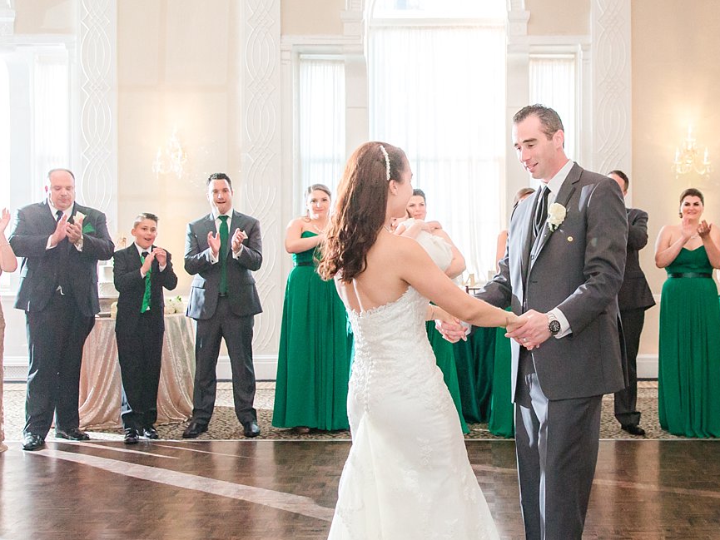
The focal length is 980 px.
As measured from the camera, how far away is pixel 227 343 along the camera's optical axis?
6.92m

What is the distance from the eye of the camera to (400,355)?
287 centimetres

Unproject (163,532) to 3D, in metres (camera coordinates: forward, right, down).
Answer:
(4.47, -0.89, 1.19)

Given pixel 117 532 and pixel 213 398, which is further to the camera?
pixel 213 398

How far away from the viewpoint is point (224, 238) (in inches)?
272

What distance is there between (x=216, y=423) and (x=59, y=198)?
2.01 meters

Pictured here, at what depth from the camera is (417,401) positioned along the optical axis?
2.83m

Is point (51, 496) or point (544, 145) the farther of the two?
point (51, 496)

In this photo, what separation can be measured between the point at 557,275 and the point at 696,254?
3.77 m

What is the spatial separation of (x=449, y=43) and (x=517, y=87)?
93 centimetres

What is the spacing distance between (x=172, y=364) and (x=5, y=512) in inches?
110

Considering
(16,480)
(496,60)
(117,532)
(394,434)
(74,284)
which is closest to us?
(394,434)

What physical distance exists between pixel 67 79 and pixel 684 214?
683 centimetres

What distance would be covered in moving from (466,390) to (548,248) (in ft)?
13.6

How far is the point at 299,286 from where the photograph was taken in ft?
22.2

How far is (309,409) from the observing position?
22.3 feet

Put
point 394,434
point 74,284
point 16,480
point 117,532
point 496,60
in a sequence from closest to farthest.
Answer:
1. point 394,434
2. point 117,532
3. point 16,480
4. point 74,284
5. point 496,60

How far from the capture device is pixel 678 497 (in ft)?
15.9

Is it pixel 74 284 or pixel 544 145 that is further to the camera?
pixel 74 284

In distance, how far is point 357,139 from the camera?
10220mm

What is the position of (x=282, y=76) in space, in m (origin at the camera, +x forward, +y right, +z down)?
(10.08, -0.78, -1.97)

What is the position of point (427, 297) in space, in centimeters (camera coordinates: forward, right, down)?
(288, 20, 8)

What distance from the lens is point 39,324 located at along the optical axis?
662 cm
